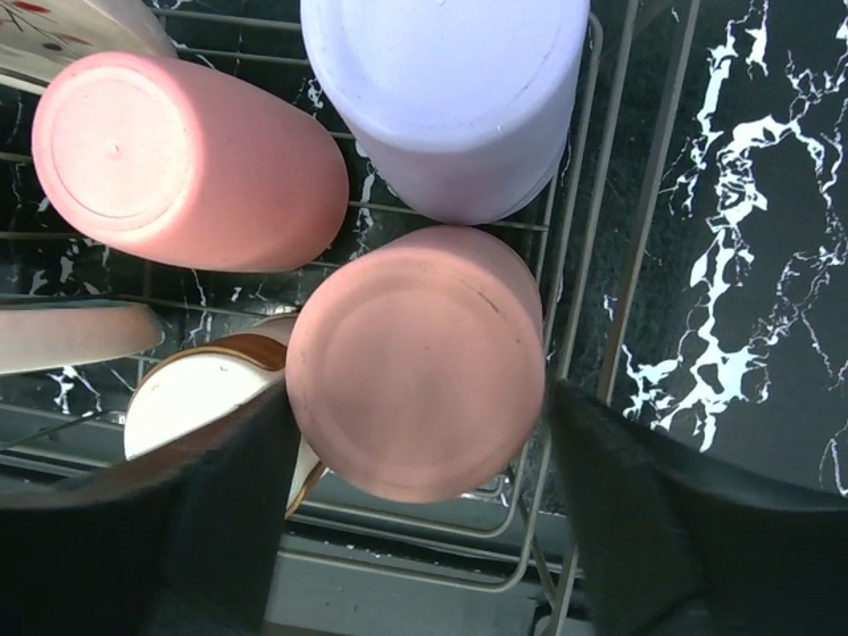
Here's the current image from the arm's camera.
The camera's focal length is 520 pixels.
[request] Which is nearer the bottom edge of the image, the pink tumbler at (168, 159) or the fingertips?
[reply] the fingertips
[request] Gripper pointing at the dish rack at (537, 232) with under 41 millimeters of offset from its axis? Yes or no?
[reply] no
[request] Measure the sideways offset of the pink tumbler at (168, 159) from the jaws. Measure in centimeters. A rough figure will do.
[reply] left 7 centimeters
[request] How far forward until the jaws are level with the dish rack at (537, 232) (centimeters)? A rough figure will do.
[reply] 12 centimeters
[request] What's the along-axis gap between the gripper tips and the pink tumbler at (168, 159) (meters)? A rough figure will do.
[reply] 0.04 meters
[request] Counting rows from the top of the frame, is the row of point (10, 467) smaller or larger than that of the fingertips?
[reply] larger
